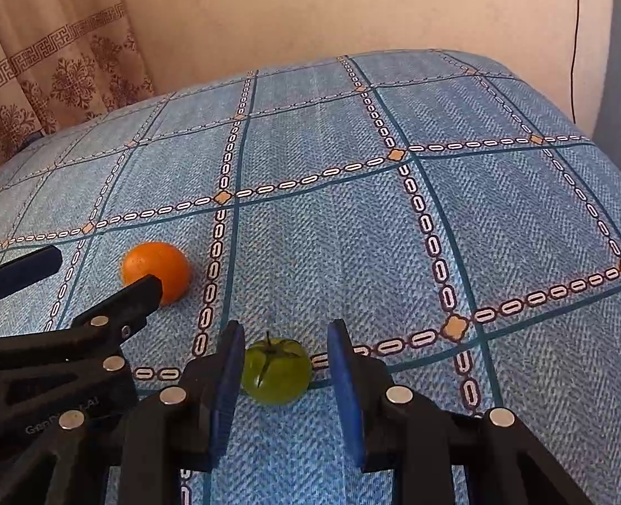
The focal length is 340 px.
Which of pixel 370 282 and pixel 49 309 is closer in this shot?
pixel 370 282

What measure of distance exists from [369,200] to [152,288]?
13.6 centimetres

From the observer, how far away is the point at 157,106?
16.12 inches

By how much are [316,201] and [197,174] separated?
10.8cm

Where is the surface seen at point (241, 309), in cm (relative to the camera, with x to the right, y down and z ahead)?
(-3.6, 3.1, 17.9)

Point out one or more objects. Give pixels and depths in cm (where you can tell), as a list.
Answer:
- green fruit (277, 370): 13.1 cm
- orange (157, 269)

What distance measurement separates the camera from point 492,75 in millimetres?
301

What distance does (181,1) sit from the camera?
2.554ft

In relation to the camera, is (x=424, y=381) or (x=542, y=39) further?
(x=542, y=39)

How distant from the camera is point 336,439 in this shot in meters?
0.128

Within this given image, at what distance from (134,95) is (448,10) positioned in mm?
1040

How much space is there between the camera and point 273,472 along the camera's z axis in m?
0.122

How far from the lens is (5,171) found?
0.388 metres

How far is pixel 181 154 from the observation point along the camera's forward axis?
0.292 metres

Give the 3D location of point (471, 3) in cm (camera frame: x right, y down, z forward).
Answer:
(51.1, -75.1, 76.4)

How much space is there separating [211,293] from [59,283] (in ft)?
0.449

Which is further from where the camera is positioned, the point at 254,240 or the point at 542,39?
the point at 542,39

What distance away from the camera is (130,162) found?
302mm
